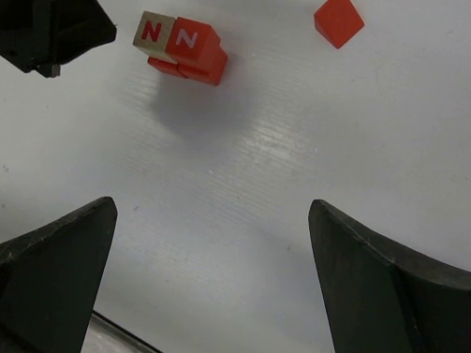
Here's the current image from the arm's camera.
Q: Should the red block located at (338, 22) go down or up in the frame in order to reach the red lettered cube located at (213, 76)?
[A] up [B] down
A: B
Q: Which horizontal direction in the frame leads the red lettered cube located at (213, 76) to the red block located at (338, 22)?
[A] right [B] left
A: A
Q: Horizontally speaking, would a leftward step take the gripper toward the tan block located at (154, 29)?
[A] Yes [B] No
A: A
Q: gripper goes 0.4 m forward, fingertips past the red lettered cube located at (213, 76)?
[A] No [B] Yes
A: B
